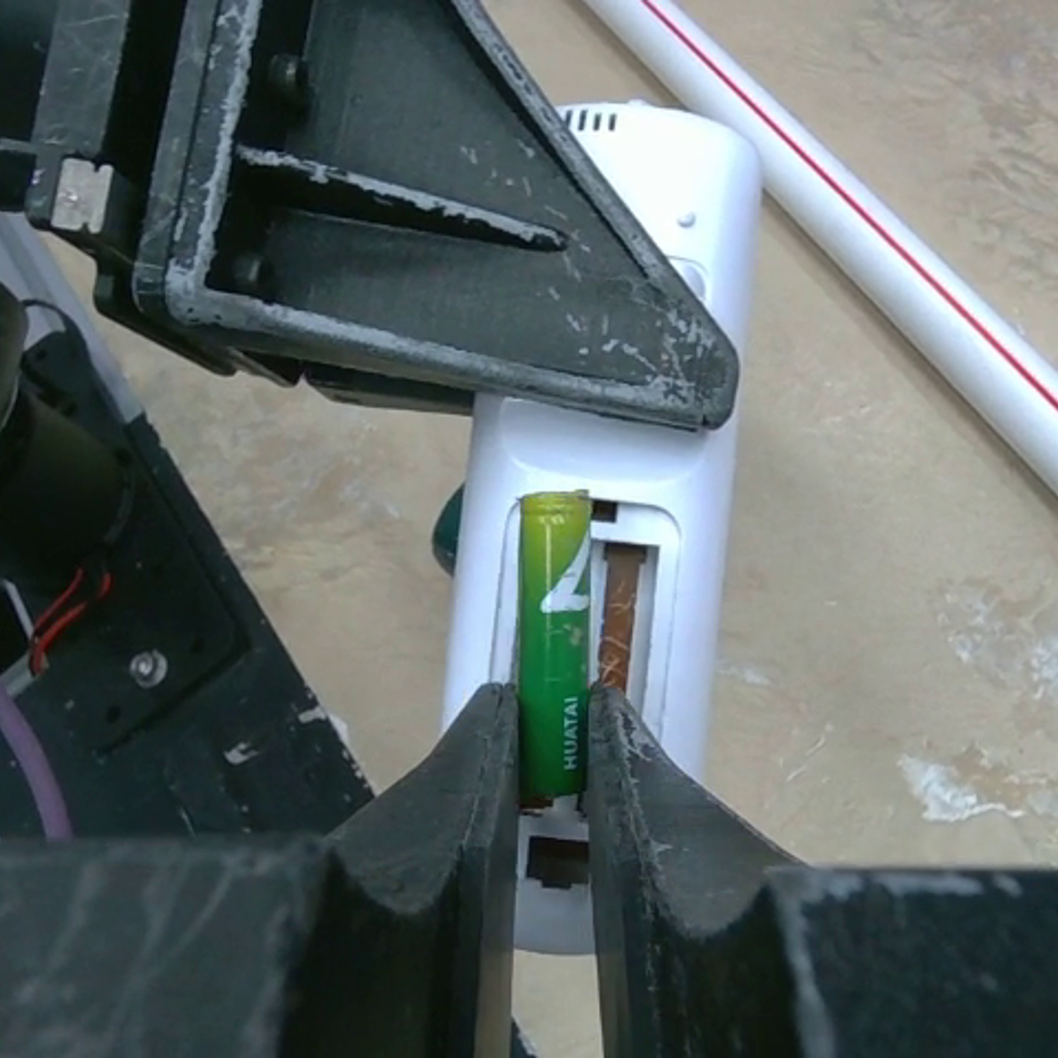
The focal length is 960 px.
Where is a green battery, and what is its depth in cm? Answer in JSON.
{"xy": [554, 512], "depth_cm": 13.7}
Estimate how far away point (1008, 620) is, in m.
0.29
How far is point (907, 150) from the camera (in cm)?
36.4
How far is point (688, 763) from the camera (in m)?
0.16
